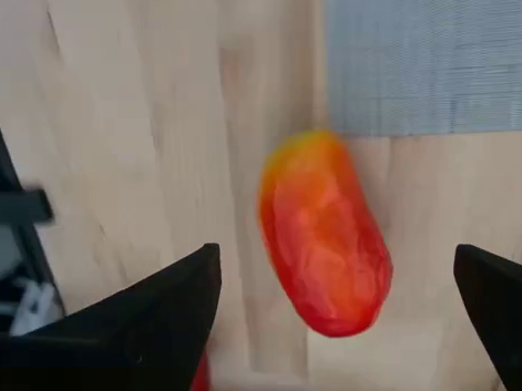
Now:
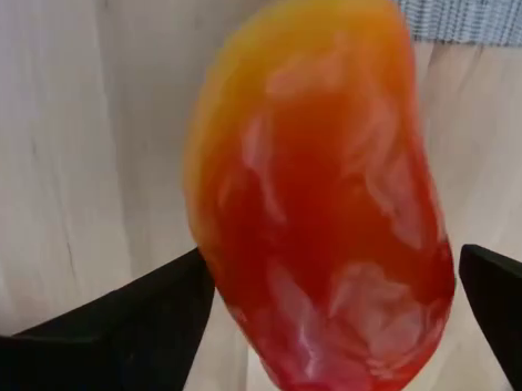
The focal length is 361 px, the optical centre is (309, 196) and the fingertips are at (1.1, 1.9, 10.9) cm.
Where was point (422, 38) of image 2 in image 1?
[382, 135]
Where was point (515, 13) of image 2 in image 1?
[432, 118]
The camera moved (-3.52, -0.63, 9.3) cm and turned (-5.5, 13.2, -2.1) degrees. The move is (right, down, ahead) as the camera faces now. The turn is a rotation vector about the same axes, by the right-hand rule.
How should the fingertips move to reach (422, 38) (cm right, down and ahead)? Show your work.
In image 1: (382, 135)
Lens distortion: small
Without the rotation = (382, 135) rotated by (5.5, -13.2, 2.1) degrees = (301, 101)
Shift in x = 301 - 422 = -121 px
Pixels from centre = 301 - 309 = -8 px
Depth = (focal length * move right - pixels from centre * move ahead) / shift = (361 * (-3.52) - (-8) * 9.3) / (-121) = (-1270.72 - (-74.4)) / (-121) = -1196.32 / (-121) = 9.9 cm
Right of the camera = (x - centre x) * depth / focal length = (422 - 309) * 9.9 / 361 = 3.1 cm
Down from the camera = (y - centre y) * depth / focal length = (38 - 196) * 9.9 / 361 = -4.3 cm
Offset = (right, down, depth) - fingertips = (3.1, -4.3, 9.9) - (1.1, 1.9, 10.9) = (2.0, -6.2, -1.0) cm
Would the fingertips close on that exact spot? no
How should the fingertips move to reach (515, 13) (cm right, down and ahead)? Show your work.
In image 1: (432, 118)
Lens distortion: small
Without the rotation = (432, 118) rotated by (5.5, -13.2, 2.1) degrees = (350, 89)
Shift in x = 350 - 515 = -165 px
Pixels from centre = 350 - 309 = 41 px
Depth = (focal length * move right - pixels from centre * move ahead) / shift = (361 * (-3.52) - 41 * 9.3) / (-165) = (-1270.72 - 381.3) / (-165) = -1652.02 / (-165) = 10.0 cm
Right of the camera = (x - centre x) * depth / focal length = (515 - 309) * 10.0 / 361 = 5.7 cm
Down from the camera = (y - centre y) * depth / focal length = (13 - 196) * 10.0 / 361 = -5.1 cm
Offset = (right, down, depth) - fingertips = (5.7, -5.1, 10.0) - (1.1, 1.9, 10.9) = (4.6, -7.0, -0.9) cm
Would the fingertips close on that exact spot? no
